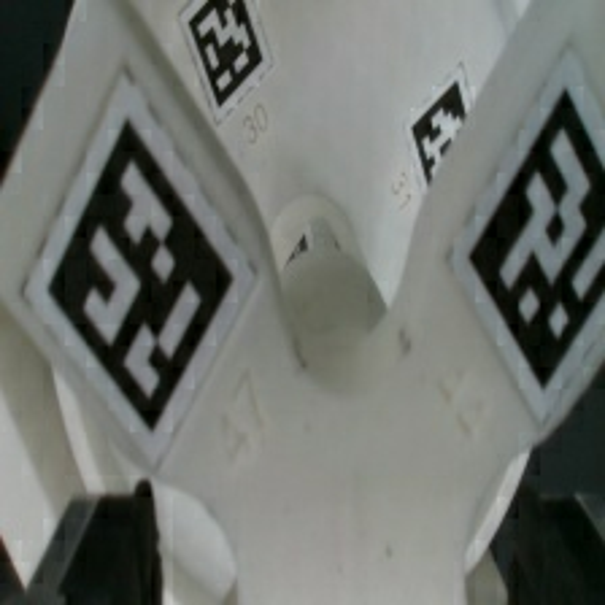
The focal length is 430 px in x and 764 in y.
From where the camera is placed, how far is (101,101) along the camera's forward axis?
0.06m

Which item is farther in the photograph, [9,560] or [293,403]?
[9,560]

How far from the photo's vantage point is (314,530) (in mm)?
75

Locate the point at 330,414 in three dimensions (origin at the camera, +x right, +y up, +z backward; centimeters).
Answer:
(0.4, -1.1, -7.1)

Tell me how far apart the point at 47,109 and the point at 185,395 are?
3.2cm

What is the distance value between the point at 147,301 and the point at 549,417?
0.07 meters

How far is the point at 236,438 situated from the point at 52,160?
37 mm

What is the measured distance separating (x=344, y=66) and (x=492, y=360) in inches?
4.48

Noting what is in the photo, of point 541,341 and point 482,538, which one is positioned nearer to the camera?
point 541,341

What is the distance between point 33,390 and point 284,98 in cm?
11.5

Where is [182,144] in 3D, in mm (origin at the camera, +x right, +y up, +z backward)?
(-19, 13, -65)

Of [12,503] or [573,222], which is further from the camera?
[12,503]

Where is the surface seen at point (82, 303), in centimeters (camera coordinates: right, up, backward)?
(-3.6, -0.1, -6.9)

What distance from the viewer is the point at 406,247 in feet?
0.59

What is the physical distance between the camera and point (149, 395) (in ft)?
0.23

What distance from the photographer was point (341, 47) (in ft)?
0.55

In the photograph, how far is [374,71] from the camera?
168 millimetres

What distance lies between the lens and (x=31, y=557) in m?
0.16

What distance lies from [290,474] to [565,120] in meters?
0.05

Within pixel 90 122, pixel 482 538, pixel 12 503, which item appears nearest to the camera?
pixel 90 122

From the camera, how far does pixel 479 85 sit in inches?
6.73

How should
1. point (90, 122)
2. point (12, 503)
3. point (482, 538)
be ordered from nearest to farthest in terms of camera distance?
point (90, 122), point (12, 503), point (482, 538)

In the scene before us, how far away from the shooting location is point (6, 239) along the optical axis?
2.61 inches
